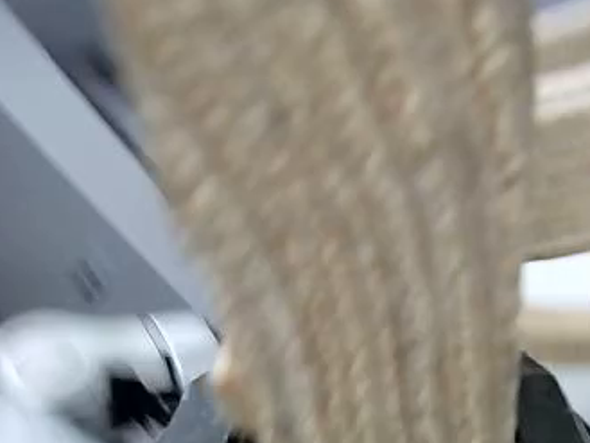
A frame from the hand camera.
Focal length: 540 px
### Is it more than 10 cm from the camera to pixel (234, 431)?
Nope.

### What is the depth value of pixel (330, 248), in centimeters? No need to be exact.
6 cm.

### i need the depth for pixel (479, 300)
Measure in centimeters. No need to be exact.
6 cm.

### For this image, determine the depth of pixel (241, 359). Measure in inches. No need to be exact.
2 in.

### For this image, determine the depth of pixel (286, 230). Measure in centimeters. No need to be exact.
6 cm.

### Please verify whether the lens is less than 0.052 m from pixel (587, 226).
Nope.

